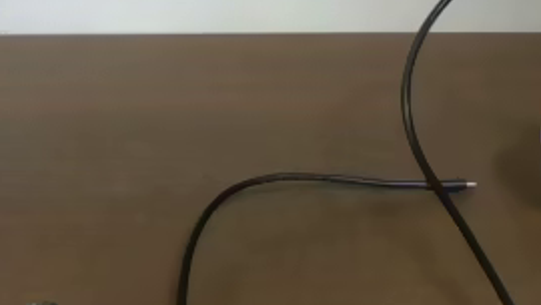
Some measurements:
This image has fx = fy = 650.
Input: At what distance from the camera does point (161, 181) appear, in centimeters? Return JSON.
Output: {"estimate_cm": 44.2}
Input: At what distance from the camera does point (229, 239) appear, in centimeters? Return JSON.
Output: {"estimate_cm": 38.7}
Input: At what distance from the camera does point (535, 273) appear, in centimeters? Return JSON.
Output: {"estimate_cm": 33.7}
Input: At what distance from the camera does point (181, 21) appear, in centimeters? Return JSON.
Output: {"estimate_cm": 64.0}
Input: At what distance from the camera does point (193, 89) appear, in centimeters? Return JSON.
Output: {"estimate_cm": 54.9}
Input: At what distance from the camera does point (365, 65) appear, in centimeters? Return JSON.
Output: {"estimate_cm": 56.1}
